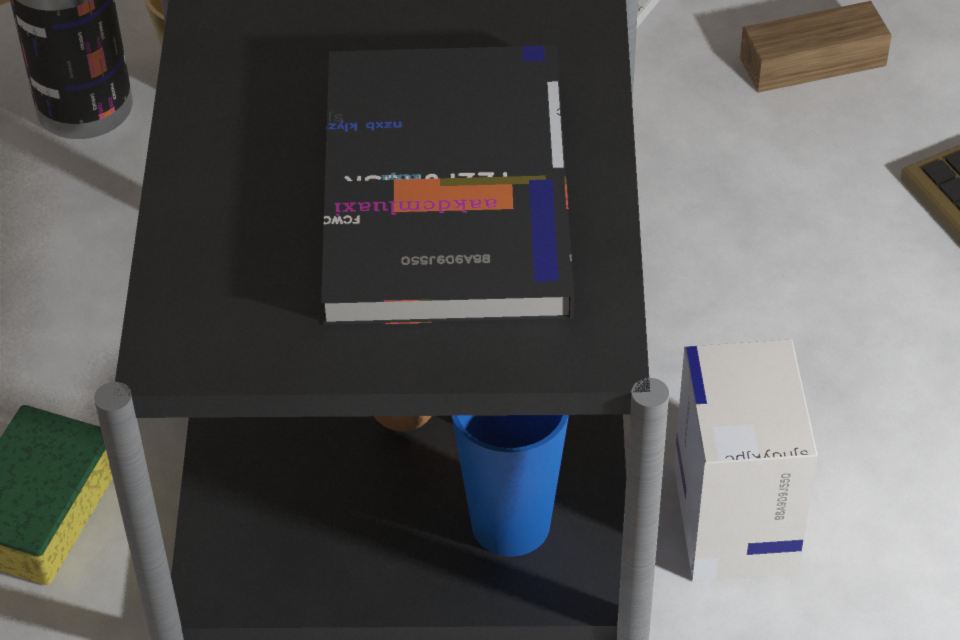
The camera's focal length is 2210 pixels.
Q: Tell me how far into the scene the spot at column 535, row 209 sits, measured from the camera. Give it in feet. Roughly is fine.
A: approx. 4 feet
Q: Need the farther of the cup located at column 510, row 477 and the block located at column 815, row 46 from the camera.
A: the block
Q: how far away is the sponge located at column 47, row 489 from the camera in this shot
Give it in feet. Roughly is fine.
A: approx. 4 feet
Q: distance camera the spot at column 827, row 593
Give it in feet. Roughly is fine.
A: approx. 4 feet
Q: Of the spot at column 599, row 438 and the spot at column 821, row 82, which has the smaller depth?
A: the spot at column 599, row 438
